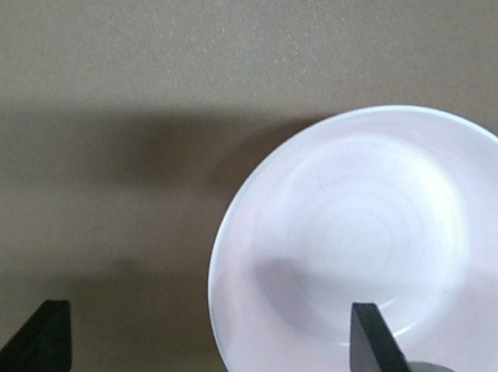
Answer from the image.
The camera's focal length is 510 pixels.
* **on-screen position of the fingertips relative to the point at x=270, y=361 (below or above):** above
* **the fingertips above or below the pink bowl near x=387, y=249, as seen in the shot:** below
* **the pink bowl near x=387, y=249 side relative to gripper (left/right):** right
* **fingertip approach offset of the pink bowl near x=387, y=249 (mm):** 47
